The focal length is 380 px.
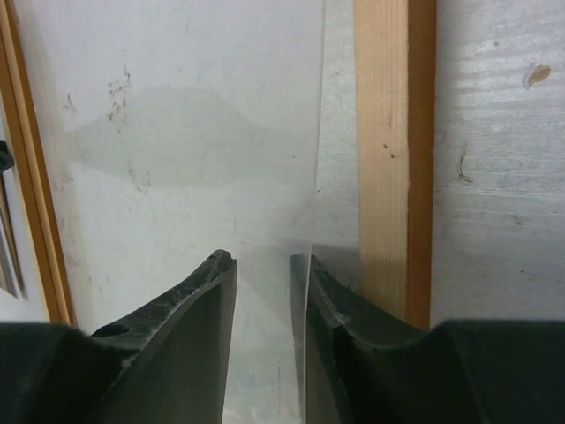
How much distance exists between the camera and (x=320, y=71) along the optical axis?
13.3cm

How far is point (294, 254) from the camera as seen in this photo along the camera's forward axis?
158mm

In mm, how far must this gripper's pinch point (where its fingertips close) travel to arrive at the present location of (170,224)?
83

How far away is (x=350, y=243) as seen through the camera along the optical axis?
14.0 cm

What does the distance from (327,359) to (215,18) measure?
0.14m

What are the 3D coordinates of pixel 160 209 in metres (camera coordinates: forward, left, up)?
(0.215, 0.069, 0.001)

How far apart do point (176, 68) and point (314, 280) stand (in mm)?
128

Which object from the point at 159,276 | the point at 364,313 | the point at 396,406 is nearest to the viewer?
the point at 396,406

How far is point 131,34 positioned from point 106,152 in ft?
0.26

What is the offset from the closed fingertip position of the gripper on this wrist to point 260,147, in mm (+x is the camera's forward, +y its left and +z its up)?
(8, 1, 45)

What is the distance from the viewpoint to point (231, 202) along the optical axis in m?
0.17

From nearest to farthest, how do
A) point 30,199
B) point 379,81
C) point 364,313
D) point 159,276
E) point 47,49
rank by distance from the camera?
point 364,313
point 379,81
point 159,276
point 47,49
point 30,199

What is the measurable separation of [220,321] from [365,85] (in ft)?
0.28

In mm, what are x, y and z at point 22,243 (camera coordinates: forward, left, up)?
(405, 284, -34)

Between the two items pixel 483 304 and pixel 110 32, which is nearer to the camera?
pixel 483 304

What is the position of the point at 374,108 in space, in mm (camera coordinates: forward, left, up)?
(110, -26, 30)

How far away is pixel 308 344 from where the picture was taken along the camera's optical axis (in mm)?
111

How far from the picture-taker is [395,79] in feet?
0.34

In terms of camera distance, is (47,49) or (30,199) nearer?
(47,49)

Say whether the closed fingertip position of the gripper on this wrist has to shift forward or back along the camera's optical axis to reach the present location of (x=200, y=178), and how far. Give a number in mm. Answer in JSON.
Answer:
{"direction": "forward", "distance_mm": 37}

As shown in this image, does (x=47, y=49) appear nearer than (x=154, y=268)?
No

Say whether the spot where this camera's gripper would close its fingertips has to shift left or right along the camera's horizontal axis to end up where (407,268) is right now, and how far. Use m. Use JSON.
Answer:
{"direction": "right", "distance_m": 0.045}

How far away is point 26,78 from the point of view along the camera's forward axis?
0.972 feet

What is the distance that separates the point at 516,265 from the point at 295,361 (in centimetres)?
10.2

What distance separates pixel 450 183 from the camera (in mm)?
113

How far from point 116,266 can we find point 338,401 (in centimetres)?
23.9

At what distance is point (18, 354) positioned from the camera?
0.03 metres
